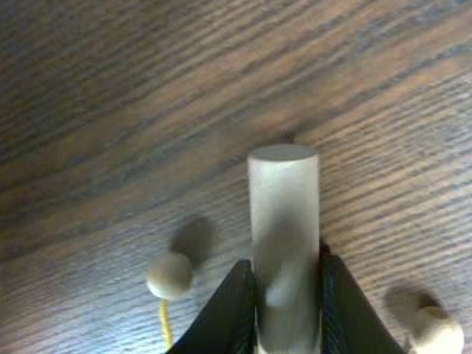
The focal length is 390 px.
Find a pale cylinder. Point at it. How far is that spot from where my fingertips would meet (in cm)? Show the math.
Where the fingertips would meet: at (276, 280), depth ~ 9.5 cm
Pale cylinder: at (282, 164), depth ~ 8.3 cm
Ahead = object depth - fingertip depth = 8.3 - 9.5 = -1.2 cm
Right of the fingertips ~ 0.1 cm
Down from the fingertips ~ -2.9 cm
Total distance = sqrt(ahead**2 + right**2 + down**2) = sqrt((-1.2)**2 + 0.1**2 + (-2.9)**2) = 3.1 cm
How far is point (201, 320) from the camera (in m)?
0.07
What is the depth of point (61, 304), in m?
0.12
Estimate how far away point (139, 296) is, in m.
0.11
